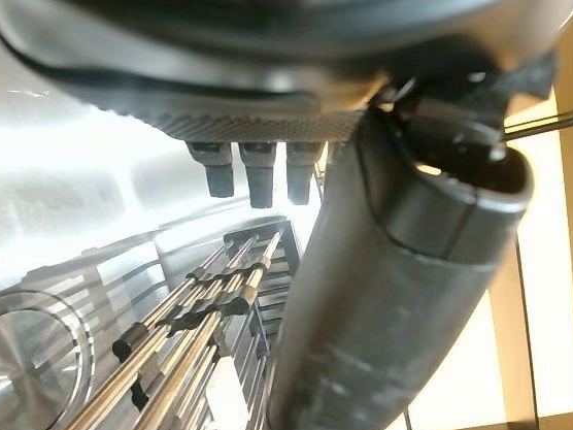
> Depth ordering question: pixel (334, 131) in front of pixel (294, 332) relative to the camera?
No
